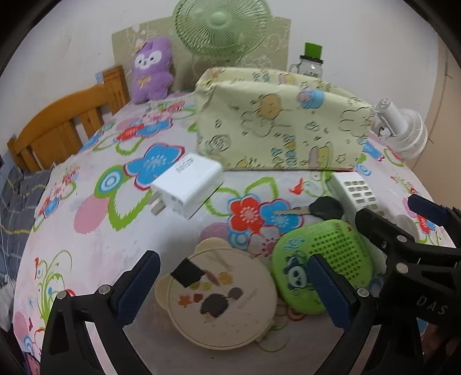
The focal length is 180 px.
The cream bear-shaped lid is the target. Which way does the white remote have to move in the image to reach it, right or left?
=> Left.
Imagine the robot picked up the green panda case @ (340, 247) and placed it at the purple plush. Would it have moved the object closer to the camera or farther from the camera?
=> Farther.
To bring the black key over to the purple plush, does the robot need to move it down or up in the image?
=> Up.
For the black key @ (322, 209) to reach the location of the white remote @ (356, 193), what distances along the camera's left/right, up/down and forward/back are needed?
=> 3.9 centimetres to the right, 1.6 centimetres up and 0.8 centimetres back.
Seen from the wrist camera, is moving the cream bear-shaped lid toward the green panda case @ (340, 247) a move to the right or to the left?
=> Right.
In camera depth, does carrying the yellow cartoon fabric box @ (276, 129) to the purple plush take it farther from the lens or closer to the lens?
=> Farther.
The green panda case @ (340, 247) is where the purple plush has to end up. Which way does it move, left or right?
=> Right.
